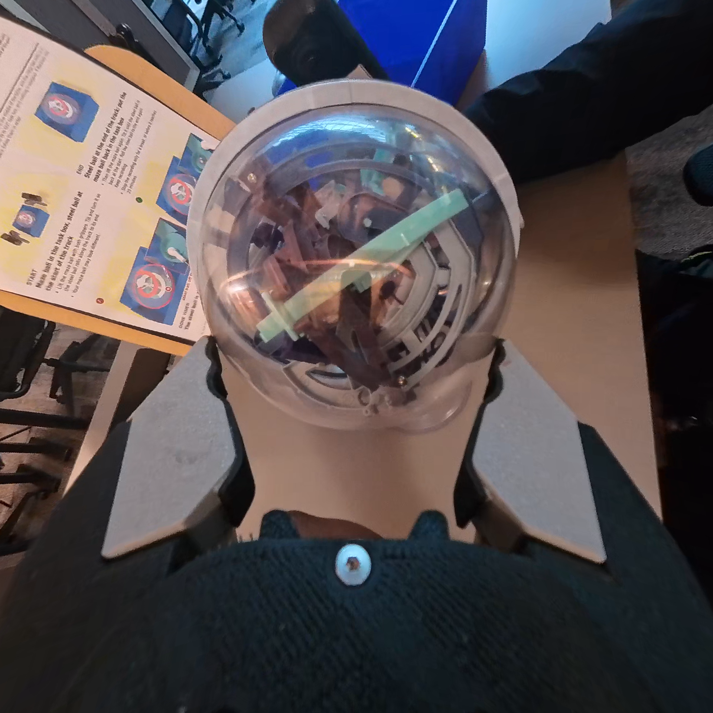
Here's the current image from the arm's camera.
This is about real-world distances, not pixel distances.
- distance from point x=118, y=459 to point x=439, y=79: 45.2 cm
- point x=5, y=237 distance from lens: 29.1 cm
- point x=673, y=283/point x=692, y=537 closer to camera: point x=692, y=537
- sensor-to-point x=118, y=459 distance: 7.2 cm
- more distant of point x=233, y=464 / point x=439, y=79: point x=439, y=79
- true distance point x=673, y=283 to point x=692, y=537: 29.0 cm
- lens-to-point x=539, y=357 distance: 26.7 cm
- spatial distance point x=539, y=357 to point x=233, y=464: 27.6 cm
